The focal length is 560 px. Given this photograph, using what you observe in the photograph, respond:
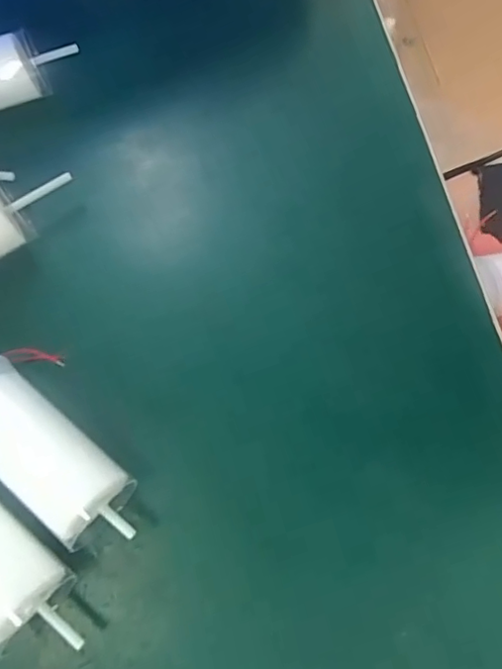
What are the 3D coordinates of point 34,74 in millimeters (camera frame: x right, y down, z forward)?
(-68, -83, 175)

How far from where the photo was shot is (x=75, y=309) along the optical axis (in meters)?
0.207

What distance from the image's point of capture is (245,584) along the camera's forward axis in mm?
180

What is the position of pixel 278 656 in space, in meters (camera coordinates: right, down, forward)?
(0.008, 0.089, 0.165)

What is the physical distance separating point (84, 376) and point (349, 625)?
0.117m

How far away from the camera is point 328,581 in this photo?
183mm

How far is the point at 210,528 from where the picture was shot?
7.49 inches

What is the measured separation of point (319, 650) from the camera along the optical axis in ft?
0.548

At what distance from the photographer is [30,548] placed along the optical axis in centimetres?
14.2

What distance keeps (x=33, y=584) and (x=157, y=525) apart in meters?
0.054

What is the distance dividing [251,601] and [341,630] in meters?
0.027

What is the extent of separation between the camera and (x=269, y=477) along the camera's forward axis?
0.676 ft

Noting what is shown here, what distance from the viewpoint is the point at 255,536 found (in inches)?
7.53

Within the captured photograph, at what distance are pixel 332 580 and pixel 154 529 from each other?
0.058 m

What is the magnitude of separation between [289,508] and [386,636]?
48 mm

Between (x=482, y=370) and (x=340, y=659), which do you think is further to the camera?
(x=482, y=370)

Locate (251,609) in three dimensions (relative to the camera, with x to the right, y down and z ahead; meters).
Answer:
(0.001, 0.080, 0.174)

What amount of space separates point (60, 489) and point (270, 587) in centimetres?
7.7

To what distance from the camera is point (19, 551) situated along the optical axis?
14.1cm
